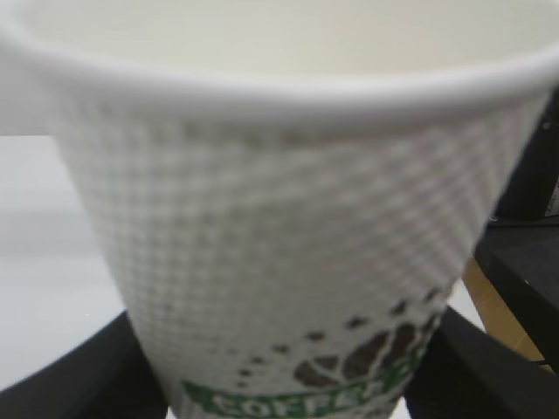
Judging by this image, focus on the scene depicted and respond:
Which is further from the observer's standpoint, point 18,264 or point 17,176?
point 17,176

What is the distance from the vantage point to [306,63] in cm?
11.2

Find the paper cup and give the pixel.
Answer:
(279,218)

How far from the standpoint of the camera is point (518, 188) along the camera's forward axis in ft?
1.188

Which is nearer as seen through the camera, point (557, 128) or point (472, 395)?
point (472, 395)

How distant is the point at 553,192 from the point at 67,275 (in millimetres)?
409

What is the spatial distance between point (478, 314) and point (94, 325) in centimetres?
27.7

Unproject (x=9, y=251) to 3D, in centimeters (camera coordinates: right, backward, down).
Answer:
(-23.9, -38.3, 5.0)

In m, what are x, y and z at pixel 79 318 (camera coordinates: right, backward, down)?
(-0.146, -0.318, 0.090)

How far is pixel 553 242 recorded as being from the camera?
0.369 m

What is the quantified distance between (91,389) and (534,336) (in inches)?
13.36

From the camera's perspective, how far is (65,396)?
66 mm

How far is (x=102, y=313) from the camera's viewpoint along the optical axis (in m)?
0.321

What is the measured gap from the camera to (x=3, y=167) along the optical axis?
1.677 feet

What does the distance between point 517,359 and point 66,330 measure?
30.9cm

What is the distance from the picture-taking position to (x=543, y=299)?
1.052ft

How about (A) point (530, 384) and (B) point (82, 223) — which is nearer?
(A) point (530, 384)

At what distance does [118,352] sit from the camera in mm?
81
